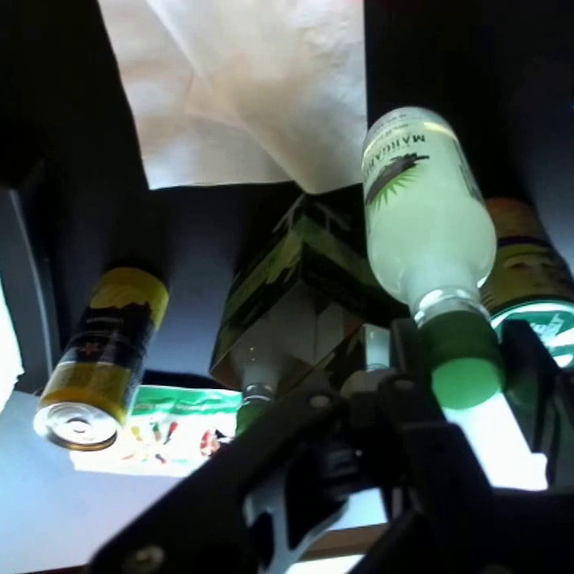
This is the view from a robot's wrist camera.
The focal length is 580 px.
**Question:** Measure the width of the yellow can seen at (93, 383) from the image.
**Answer:** 5.4 cm

**Question:** Tell me how long the yellow can seen at (93, 383) is, end to end.
**Answer:** 14.4 cm

